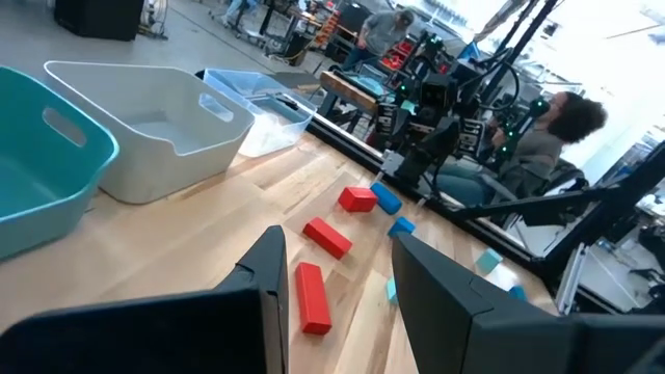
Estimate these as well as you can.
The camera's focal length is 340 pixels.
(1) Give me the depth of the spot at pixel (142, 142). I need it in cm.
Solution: 28.0
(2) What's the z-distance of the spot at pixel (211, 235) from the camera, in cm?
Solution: 33.9
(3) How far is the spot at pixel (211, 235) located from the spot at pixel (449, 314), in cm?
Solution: 31.1
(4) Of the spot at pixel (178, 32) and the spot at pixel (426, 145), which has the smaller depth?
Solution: spot at pixel (426, 145)
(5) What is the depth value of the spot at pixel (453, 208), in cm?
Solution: 75.2
